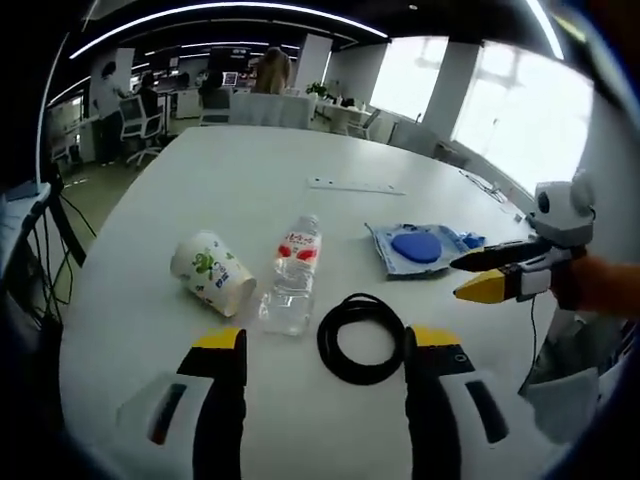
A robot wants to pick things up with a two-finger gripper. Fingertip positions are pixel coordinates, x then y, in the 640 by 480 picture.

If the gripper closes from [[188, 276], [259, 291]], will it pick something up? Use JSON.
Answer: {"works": false, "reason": "finger_hits_object"}

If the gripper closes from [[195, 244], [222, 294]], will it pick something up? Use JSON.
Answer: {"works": false, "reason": "finger_hits_object"}

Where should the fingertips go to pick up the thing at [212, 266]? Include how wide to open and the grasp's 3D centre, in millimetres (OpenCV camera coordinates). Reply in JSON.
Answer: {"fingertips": [[184, 291], [234, 253]], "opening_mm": 78, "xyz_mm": [-127, 37, 206]}

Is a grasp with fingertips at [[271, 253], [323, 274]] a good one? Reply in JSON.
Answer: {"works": true}

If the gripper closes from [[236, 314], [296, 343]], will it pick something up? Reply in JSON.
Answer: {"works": false, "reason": "slips"}

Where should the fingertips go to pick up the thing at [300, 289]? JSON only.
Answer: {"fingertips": [[269, 256], [324, 271]]}

